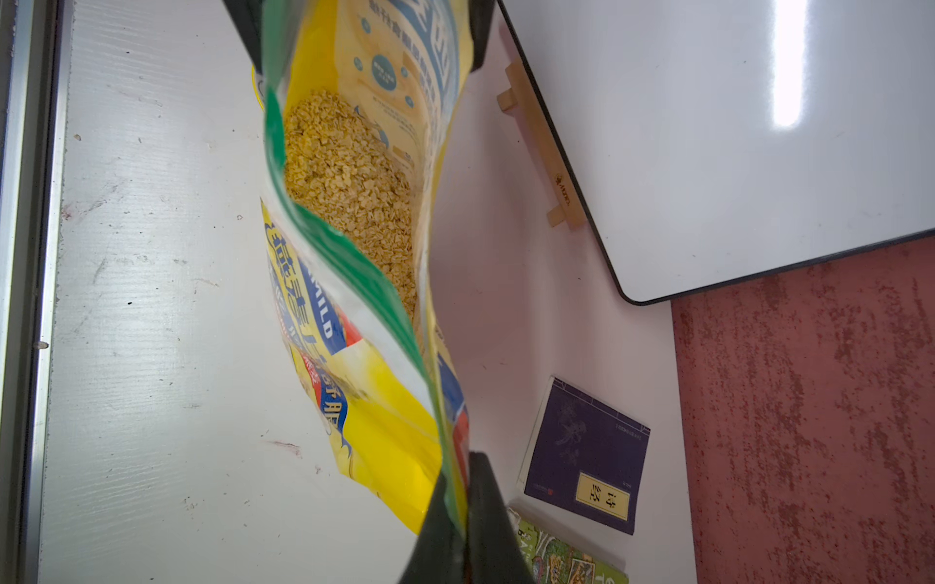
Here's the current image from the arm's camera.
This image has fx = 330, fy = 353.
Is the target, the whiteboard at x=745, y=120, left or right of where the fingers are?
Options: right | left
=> right
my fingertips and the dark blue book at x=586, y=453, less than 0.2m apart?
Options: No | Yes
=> No
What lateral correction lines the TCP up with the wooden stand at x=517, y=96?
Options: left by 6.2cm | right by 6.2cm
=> right by 6.2cm
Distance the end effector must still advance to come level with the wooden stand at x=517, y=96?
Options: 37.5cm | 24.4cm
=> 37.5cm
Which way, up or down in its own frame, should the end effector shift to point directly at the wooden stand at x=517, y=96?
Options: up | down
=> up
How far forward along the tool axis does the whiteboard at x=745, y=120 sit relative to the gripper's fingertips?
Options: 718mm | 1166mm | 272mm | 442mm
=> 272mm
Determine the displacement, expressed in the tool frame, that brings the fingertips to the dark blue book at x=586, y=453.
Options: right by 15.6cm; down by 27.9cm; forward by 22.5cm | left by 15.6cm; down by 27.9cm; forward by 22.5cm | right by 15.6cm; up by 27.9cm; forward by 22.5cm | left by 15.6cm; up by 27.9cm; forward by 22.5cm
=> right by 15.6cm; down by 27.9cm; forward by 22.5cm
